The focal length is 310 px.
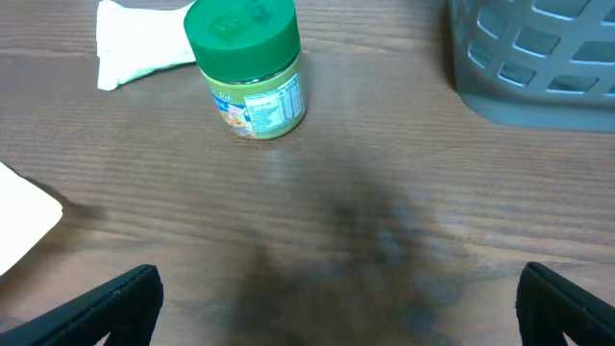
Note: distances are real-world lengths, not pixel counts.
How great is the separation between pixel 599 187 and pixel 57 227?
0.359 metres

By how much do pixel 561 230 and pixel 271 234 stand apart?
176mm

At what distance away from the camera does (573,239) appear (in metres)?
0.183

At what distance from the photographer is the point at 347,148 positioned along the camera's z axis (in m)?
0.228

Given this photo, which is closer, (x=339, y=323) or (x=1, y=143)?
(x=339, y=323)

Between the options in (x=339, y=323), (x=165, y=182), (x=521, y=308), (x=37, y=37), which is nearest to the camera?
(x=521, y=308)

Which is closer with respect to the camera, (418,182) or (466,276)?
(466,276)

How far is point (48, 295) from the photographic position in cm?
18.7

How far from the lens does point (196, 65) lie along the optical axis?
286 millimetres

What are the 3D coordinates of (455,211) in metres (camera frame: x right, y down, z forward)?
(0.093, 0.024, 0.197)

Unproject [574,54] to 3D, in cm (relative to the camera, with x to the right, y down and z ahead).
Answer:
(13.5, -6.1, 15.8)

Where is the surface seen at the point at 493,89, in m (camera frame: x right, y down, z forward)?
(0.119, -0.054, 0.200)

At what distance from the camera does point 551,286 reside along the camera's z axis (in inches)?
2.91

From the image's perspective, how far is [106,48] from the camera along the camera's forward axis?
0.276m

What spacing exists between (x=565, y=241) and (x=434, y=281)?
8.3cm

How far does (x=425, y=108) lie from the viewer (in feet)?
0.796

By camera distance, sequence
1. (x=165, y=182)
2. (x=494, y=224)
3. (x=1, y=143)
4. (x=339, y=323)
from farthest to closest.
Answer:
(x=1, y=143)
(x=165, y=182)
(x=494, y=224)
(x=339, y=323)

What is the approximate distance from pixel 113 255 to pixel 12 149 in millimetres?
144

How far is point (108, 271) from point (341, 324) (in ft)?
0.479

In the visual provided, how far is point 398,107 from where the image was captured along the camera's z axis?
244 mm

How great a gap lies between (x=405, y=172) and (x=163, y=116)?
0.197 m

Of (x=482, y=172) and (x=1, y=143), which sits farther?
(x=1, y=143)

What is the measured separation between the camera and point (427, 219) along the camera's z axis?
196mm
